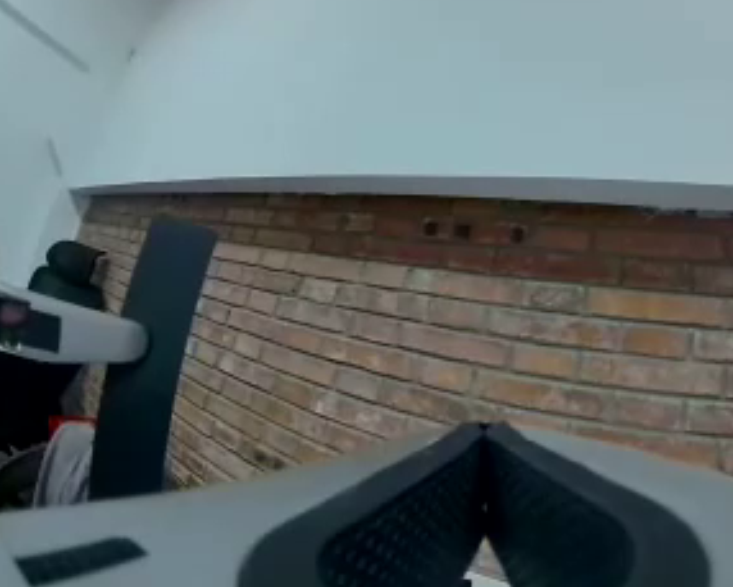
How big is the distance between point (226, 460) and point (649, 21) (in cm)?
137.2

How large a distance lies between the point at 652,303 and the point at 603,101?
14.23 inches

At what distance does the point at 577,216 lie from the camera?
0.629m

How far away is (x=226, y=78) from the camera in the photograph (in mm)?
1285

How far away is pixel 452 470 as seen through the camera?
0.093 meters

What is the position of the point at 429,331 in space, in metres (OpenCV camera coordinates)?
(0.120, 0.077, 0.756)

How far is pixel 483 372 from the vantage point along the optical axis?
67.4cm

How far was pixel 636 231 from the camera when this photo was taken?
0.559 meters

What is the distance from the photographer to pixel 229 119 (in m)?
1.162

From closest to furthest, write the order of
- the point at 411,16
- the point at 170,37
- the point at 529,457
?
the point at 529,457, the point at 411,16, the point at 170,37

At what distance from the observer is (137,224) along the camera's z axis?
166.7cm

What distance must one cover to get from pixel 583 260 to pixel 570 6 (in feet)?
1.788

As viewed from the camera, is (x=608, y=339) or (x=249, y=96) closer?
(x=608, y=339)

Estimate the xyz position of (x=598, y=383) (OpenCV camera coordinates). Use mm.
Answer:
(367, 159, 554)

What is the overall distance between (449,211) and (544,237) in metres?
0.218

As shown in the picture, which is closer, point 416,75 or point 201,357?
point 416,75

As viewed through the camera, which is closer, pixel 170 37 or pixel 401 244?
pixel 401 244

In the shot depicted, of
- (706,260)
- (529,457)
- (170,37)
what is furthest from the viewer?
(170,37)

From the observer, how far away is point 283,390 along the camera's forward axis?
0.931 meters

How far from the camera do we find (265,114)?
41.29 inches

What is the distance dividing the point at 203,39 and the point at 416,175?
1575mm

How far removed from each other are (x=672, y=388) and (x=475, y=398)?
337 mm

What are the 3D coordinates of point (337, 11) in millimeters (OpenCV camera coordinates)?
(-138, -857, 1038)
